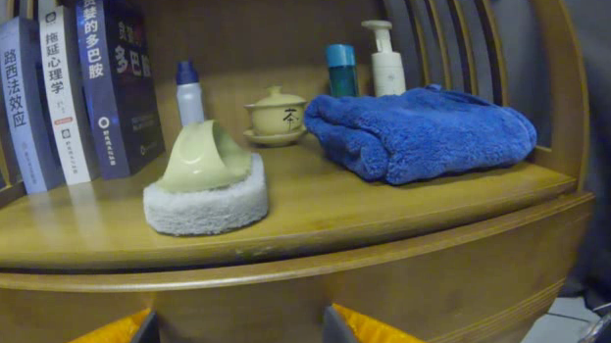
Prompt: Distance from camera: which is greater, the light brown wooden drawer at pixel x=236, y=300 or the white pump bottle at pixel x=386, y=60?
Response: My answer is the white pump bottle.

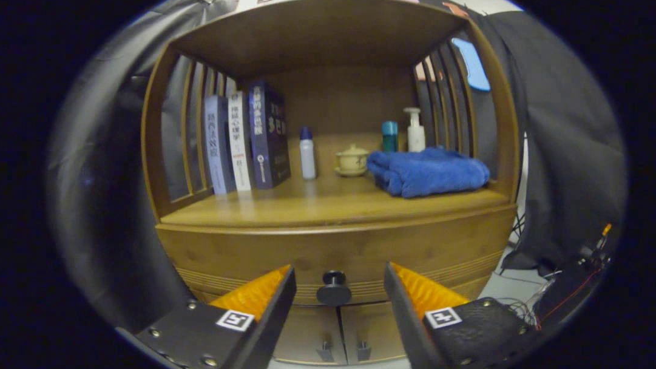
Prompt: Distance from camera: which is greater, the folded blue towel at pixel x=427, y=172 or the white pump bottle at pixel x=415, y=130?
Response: My answer is the white pump bottle.

